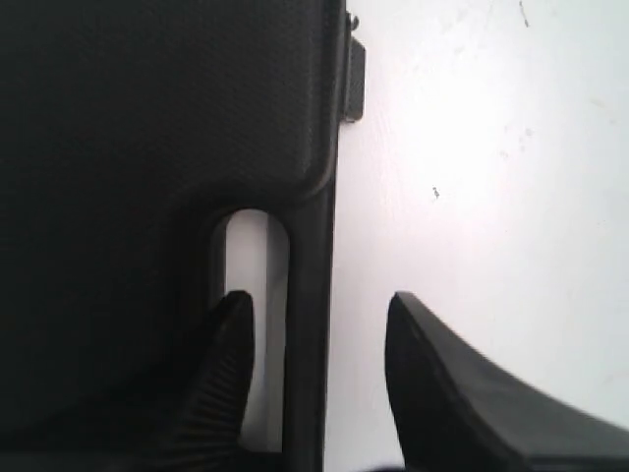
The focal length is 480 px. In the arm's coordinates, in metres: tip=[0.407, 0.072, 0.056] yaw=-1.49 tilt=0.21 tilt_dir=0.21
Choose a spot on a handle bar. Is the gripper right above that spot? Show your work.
Handle bar: at (311, 246)
Where the gripper would land: (319, 307)
Error right in the picture ≈ -0.003 m
Error up in the picture ≈ 0.019 m
Picture right, in the arm's axes = (cos(yaw), sin(yaw)) = (cos(-1.49), sin(-1.49)) = (0.081, -0.997)
Picture up, in the arm's axes = (-sin(yaw), cos(yaw)) = (0.997, 0.081)
Move = error right × picture right + error up × picture up = -0.003 × (0.081, -0.997) + 0.019 × (0.997, 0.081) = (0.019, 0.005) m
Goal = tip + move = (0.407, 0.072) + (0.019, 0.005) = (0.426, 0.077) m
Distance to move = √(0.019² + 0.005²) = 0.01965 m
Lined up (within 0.02 m)? 0.01965 < 0.02, so yes
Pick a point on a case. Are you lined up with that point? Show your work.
Case: at (147, 118)
Where the gripper would land: (319, 307)
Error right in the picture ≈ -0.048 m
Error up in the picture ≈ 0.057 m
Picture right, in the arm's axes = (cos(yaw), sin(yaw)) = (cos(-1.49), sin(-1.49)) = (0.081, -0.997)
Picture up, in the arm's axes = (-sin(yaw), cos(yaw)) = (0.997, 0.081)
Move = error right × picture right + error up × picture up = -0.048 × (0.081, -0.997) + 0.057 × (0.997, 0.081) = (0.053, 0.052) m
Goal = tip + move = (0.407, 0.072) + (0.053, 0.052) = (0.460, 0.124) m
Distance to move = √(0.053² + 0.052²) = 0.074 m
Lined up (within 0.02 m)? 0.074 ≥ 0.02, so no
